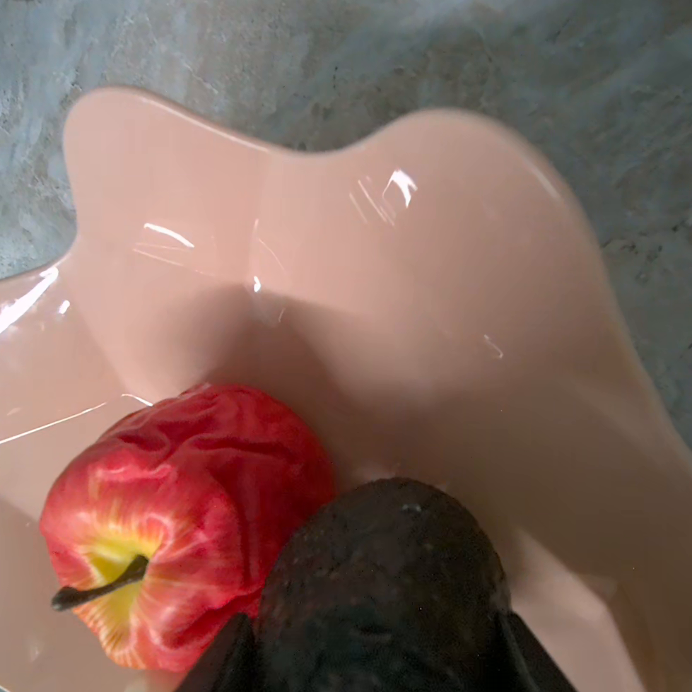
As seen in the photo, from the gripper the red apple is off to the left.
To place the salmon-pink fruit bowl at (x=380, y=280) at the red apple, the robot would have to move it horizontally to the left in the image.
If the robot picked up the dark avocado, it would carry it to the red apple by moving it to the left in the frame.
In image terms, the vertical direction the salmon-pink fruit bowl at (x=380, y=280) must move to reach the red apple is down.
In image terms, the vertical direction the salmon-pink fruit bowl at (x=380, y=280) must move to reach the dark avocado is down.
